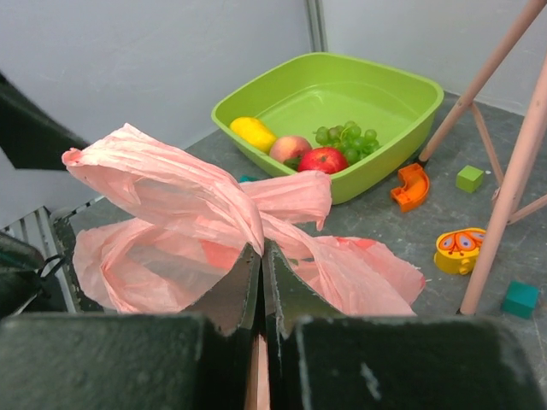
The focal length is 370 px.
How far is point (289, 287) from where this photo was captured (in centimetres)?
9.5

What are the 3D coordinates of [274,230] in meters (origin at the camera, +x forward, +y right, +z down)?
(0.157, 0.000, 0.011)

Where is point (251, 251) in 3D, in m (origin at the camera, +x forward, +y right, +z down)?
(0.128, -0.008, 0.016)

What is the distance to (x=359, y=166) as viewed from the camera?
0.473 m

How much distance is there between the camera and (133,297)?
0.188 m

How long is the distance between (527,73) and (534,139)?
1.182 ft

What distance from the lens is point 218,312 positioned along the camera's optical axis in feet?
0.257

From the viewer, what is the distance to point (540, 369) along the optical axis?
0.352 metres

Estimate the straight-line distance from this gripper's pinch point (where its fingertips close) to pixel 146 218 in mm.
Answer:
52

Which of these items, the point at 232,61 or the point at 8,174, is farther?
the point at 232,61

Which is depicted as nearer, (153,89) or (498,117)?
(498,117)

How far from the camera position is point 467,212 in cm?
49.7

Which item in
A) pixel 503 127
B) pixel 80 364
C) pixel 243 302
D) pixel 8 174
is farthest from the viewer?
pixel 8 174

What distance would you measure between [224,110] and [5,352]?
698 millimetres

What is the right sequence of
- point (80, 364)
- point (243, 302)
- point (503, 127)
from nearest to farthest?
point (80, 364), point (243, 302), point (503, 127)

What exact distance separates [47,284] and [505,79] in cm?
79.6

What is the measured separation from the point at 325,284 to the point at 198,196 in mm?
63

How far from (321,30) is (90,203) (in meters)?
0.656

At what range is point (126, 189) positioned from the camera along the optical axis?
5.89 inches

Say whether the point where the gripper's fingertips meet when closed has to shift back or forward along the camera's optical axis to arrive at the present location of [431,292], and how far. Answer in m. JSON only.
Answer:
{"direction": "forward", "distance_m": 0.279}

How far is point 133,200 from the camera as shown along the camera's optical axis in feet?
0.499

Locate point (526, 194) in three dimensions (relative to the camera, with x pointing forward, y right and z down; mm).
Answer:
(497, 338, -14)

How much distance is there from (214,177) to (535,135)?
0.936ft

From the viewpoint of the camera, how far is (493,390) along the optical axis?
0.030m

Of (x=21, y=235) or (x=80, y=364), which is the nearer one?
(x=80, y=364)

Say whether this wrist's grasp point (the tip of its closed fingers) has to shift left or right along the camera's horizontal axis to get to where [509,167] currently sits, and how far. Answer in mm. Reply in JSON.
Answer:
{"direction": "right", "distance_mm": 206}

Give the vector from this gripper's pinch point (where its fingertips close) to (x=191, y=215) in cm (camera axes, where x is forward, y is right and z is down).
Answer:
(0.4, -3.0, -1.3)
